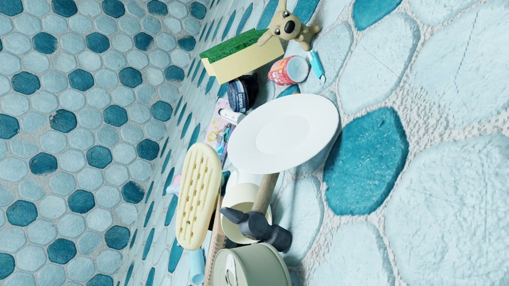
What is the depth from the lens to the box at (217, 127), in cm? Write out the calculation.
Edge pixels: (219, 98), (222, 165)
Physical size parallel to the image plane ≈ 21.8 cm
Size in pixels = √((222 - 219)² + (165 - 98)²) = 67 px
Focal length ≈ 360 px
Distance = focal length × physical size / size in pixels = 360 × 21.8 / 67 = 117.1 cm
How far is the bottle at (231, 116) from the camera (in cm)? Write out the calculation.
Edge pixels: (218, 111), (242, 119)
Physical size parallel to the image plane ≈ 7.7 cm
Size in pixels = √((242 - 218)² + (119 - 111)²) = 25 px
Distance = focal length × physical size / size in pixels = 360 × 7.7 / 25 = 110.9 cm
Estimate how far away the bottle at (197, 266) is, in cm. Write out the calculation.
Edge pixels: (196, 249), (197, 285)
Physical size parallel to the image plane ≈ 9.4 cm
Size in pixels = √((197 - 196)² + (285 - 249)²) = 36 px
Distance = focal length × physical size / size in pixels = 360 × 9.4 / 36 = 94.0 cm
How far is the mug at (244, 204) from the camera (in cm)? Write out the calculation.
Edge pixels: (246, 183), (246, 244)
Physical size parallel to the image plane ≈ 12.1 cm
Size in pixels = 244 - 183 = 61 px
Distance = focal length × physical size / size in pixels = 360 × 12.1 / 61 = 71.4 cm
